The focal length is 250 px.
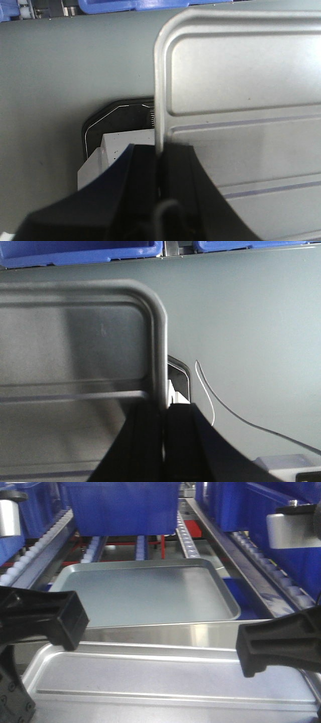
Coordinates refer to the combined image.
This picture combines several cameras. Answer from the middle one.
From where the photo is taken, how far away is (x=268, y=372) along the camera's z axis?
1006mm

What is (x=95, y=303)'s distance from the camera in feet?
0.390

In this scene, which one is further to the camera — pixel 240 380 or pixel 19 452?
pixel 240 380

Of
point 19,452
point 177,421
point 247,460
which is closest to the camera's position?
point 247,460

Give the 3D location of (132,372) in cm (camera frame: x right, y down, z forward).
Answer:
(-1.4, 1.0, 12.7)

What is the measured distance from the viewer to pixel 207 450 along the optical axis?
80 mm

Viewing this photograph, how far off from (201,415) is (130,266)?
977 mm

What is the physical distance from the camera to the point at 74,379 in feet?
0.421

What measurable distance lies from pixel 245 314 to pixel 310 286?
1.018 ft

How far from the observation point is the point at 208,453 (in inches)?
3.09

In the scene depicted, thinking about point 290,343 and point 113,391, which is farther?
point 290,343

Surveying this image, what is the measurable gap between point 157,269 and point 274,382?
0.651 meters

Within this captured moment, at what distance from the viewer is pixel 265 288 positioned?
0.935 meters

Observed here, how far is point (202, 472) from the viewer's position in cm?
7.6

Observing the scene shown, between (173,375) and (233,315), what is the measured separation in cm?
37.8

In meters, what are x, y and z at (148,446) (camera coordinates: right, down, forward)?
(-0.004, 0.032, 0.087)

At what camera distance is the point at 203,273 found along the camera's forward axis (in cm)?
92.9
